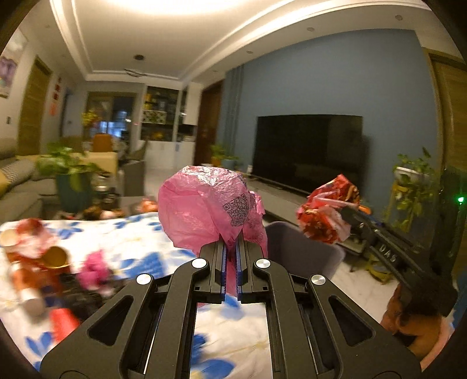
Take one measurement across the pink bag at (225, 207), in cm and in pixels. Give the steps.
Real size ≈ 5.7 cm
Edge pixels: (189, 248), (246, 184)
Size in pixels = sqrt((246 - 189)^2 + (248 - 184)^2) = 86 px
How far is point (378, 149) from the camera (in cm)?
117.8
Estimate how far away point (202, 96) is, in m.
4.156
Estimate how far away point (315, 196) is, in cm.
24.3
